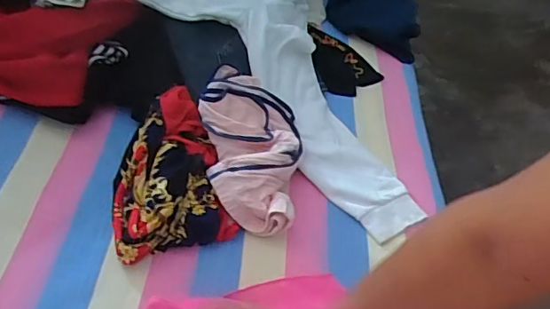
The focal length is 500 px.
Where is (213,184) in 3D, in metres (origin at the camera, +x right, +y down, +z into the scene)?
(-0.078, 0.038, 0.630)

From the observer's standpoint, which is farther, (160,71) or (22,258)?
(160,71)

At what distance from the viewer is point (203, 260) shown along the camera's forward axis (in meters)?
0.608

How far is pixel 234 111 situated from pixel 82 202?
239 mm

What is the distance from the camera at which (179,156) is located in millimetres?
665

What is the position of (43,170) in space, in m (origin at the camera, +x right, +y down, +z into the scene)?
(-0.307, 0.022, 0.659)

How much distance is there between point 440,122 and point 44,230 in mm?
1306

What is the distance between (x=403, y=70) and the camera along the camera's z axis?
92.1 centimetres

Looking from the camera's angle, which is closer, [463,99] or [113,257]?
[113,257]

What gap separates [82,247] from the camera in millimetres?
621

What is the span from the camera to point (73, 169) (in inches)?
26.89

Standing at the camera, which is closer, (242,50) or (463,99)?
(242,50)

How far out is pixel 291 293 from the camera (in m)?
0.592

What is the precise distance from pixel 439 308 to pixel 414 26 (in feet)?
2.535

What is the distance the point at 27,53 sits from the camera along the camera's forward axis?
2.388ft

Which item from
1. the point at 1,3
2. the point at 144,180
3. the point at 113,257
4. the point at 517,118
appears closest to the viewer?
the point at 113,257

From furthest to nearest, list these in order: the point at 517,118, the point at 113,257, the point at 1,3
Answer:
the point at 517,118 → the point at 1,3 → the point at 113,257

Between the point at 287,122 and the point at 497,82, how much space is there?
1297 millimetres

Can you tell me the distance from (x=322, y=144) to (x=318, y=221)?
0.392 feet

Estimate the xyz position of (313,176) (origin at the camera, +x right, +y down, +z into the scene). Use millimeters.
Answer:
(55, 31, 711)

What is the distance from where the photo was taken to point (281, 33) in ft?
2.568

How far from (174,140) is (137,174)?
0.234 feet

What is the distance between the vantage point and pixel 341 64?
0.873m
